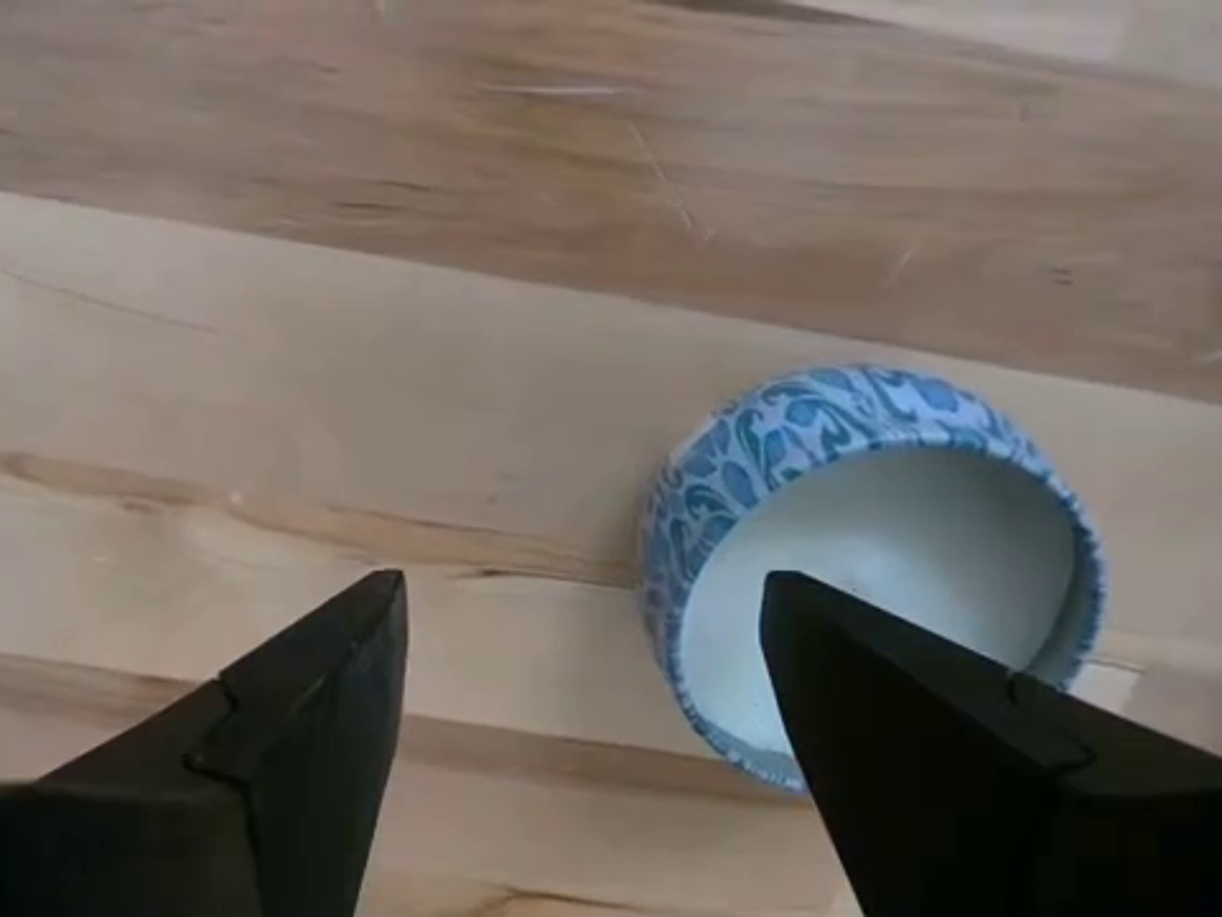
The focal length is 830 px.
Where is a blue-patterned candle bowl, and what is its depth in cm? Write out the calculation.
Location: (854, 480)
Opposite edges: (652, 640), (1056, 478)
Apparent span = sqrt((1056 - 652)**2 + (640 - 478)**2) = 435 px
Real span ~ 5.5 cm
Distance = focal length * real span / apparent span = 830 * 5.5 / 435 = 10.5 cm
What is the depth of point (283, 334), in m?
0.134
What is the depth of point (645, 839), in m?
0.176
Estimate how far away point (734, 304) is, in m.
0.129
